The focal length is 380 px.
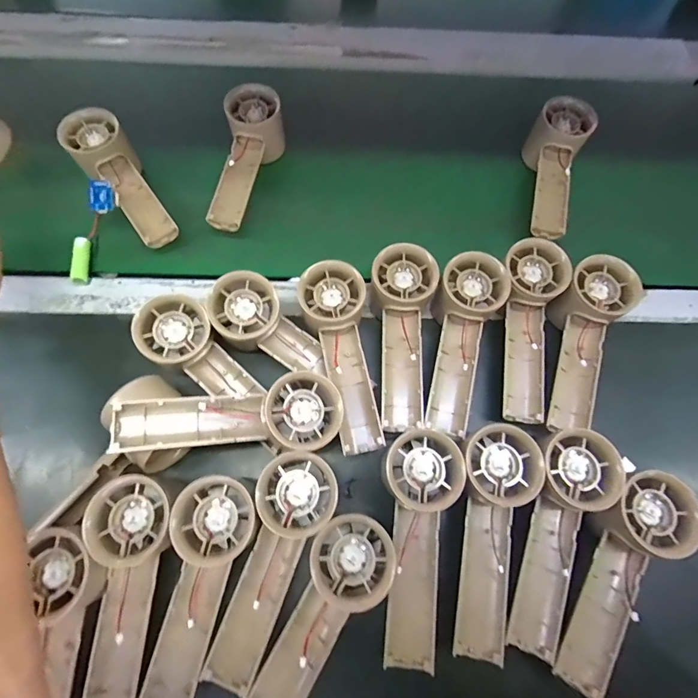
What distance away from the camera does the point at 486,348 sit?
0.372 m

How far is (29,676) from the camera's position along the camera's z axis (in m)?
0.178

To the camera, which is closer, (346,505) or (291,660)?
(291,660)

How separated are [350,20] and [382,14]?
325 mm

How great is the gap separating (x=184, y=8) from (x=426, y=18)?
53.3 cm

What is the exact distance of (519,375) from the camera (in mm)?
340

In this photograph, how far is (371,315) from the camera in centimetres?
37.4

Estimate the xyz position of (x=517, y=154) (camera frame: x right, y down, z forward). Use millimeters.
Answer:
(197, -228, 450)

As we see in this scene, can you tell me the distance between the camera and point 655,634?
0.328m

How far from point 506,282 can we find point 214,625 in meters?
0.342

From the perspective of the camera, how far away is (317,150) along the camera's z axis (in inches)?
23.53

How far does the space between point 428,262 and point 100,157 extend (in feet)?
1.120

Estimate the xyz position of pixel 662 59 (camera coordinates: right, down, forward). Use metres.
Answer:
(0.446, -0.412, 0.548)

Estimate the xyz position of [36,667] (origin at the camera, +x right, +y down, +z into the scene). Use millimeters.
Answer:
(-149, 152, 184)

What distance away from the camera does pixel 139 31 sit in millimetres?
517

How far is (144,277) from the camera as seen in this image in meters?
0.382

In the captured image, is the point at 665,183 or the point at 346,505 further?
the point at 665,183

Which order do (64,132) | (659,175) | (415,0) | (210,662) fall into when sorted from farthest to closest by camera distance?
(415,0)
(659,175)
(64,132)
(210,662)

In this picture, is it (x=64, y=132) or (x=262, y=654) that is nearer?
(x=262, y=654)

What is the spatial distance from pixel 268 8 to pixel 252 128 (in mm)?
1066

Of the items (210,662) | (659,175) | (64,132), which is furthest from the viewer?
(659,175)

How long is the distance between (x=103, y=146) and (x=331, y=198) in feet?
1.085

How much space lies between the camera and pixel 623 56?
0.580 metres
